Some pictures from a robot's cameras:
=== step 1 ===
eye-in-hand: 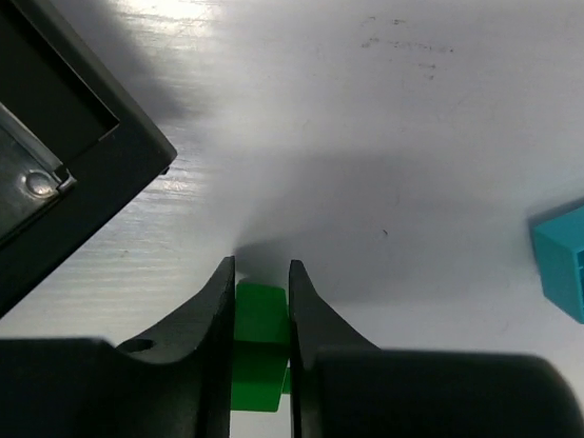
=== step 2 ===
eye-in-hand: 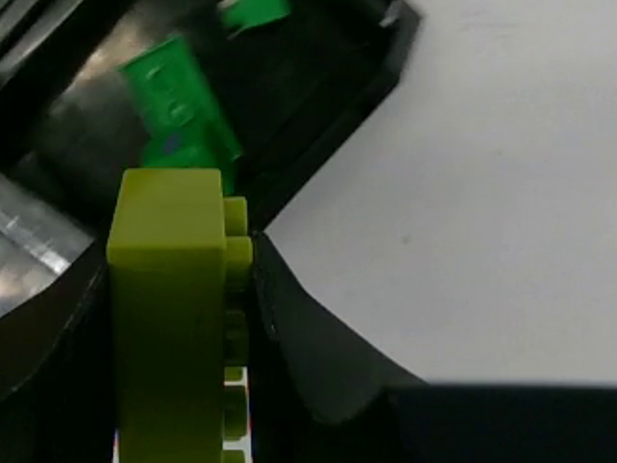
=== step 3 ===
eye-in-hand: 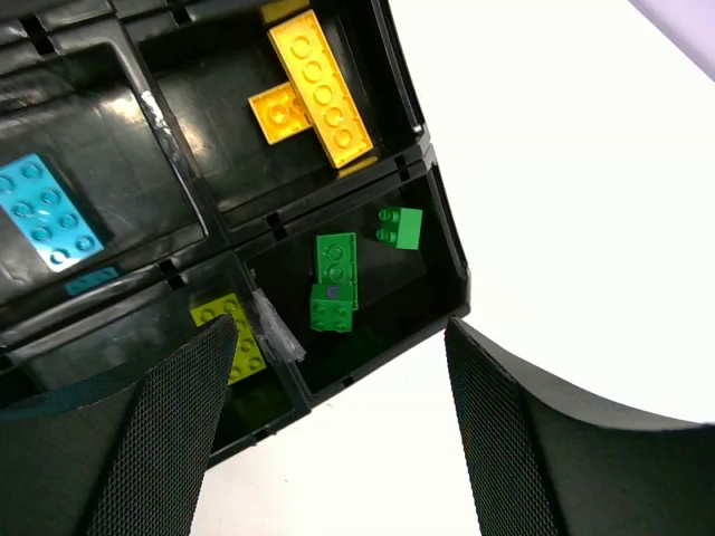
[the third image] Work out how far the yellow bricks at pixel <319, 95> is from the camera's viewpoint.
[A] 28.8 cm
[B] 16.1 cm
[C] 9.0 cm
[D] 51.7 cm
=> [A] 28.8 cm
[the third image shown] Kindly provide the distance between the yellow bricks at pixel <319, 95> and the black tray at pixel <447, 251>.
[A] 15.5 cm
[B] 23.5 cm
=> [A] 15.5 cm
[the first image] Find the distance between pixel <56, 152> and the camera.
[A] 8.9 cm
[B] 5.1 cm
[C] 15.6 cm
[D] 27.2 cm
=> [A] 8.9 cm
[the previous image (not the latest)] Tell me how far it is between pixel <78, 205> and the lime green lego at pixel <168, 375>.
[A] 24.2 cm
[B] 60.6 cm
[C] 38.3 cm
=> [A] 24.2 cm
